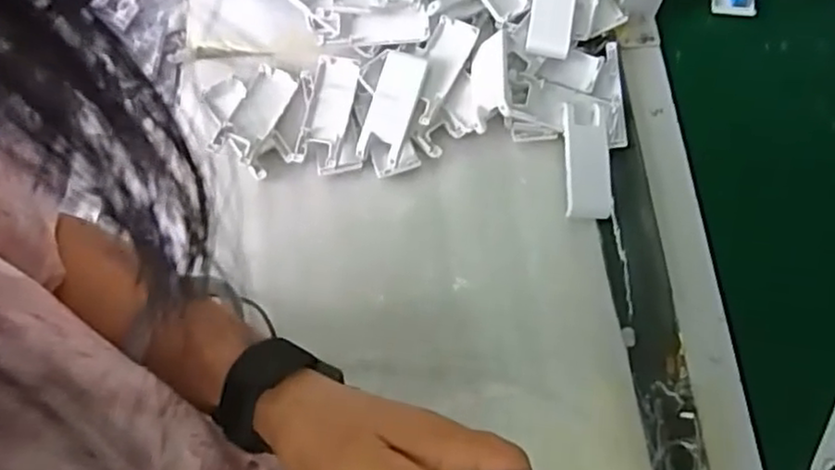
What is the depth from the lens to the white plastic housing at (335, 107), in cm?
60.8
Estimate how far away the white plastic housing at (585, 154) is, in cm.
59.1
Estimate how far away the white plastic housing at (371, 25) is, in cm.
63.4
